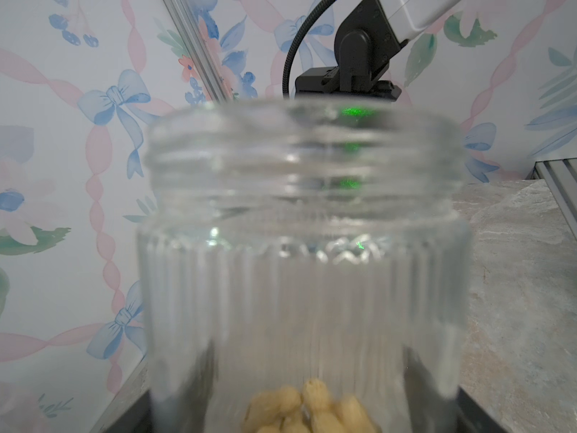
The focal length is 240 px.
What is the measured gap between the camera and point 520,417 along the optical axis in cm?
24.1

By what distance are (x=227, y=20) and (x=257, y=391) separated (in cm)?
70.6

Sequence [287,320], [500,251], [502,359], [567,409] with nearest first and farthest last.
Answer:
1. [287,320]
2. [567,409]
3. [502,359]
4. [500,251]

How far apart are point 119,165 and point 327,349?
21.97 inches

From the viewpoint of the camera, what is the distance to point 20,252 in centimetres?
39.3

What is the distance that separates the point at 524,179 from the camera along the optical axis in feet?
1.676

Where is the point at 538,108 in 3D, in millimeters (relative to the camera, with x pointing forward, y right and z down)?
(434, 482, -194)

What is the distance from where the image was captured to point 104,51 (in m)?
0.490

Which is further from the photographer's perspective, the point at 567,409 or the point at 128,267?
the point at 128,267

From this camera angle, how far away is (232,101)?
0.703 metres

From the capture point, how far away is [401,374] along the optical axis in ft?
0.195

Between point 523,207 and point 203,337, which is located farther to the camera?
point 523,207

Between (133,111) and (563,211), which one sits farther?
(133,111)

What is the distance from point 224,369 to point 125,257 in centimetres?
54.3

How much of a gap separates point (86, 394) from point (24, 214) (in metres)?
0.304

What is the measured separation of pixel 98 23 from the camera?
483 mm

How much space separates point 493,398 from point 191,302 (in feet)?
1.156

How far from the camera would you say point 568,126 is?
0.430 meters

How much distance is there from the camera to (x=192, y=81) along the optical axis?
641mm

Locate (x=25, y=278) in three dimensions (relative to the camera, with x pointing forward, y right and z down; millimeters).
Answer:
(396, -399, 88)

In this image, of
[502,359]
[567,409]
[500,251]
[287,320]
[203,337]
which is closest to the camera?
[203,337]

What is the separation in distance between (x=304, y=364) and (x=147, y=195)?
561 mm

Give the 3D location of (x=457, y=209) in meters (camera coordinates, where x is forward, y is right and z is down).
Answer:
(0.472, 0.347, -0.013)
